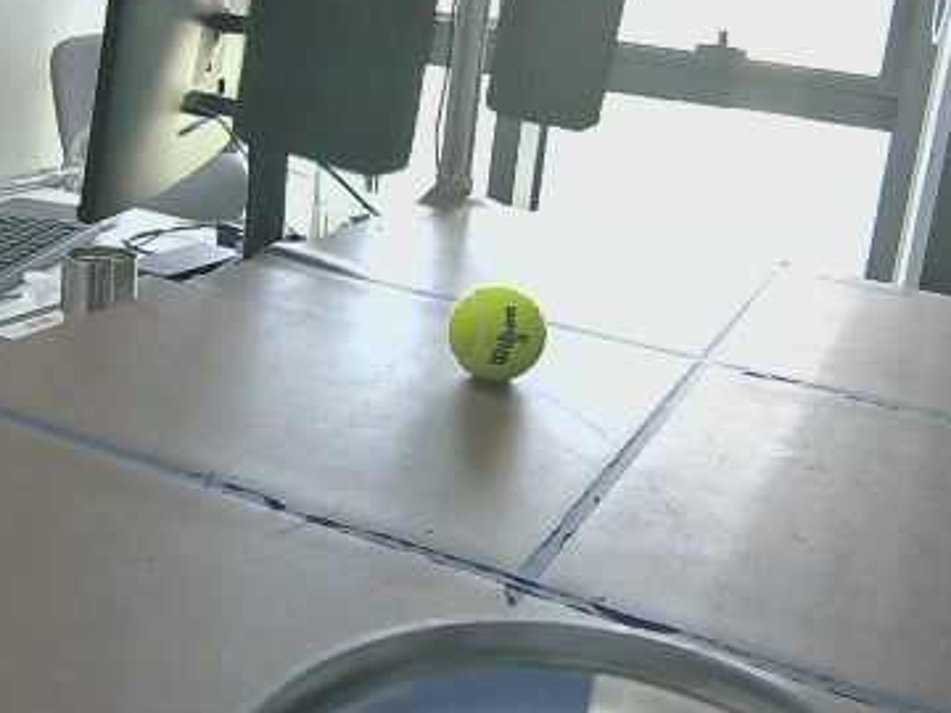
> What's the distance from my viewpoint to the ball?
81.9 cm.
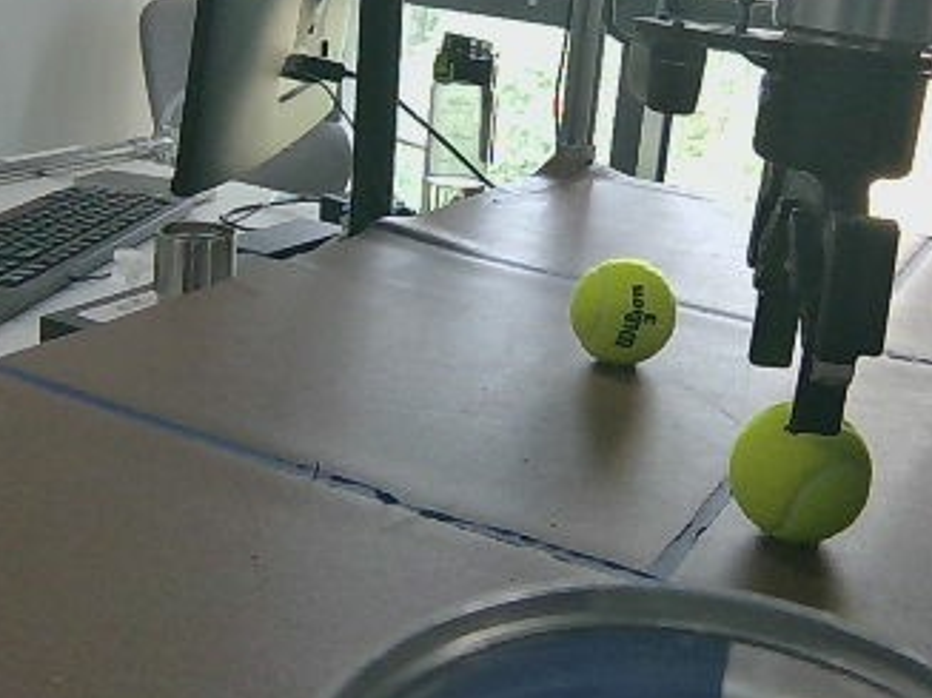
> What's the distance from my viewpoint to the ball at (802, 485)?
60.7 cm.
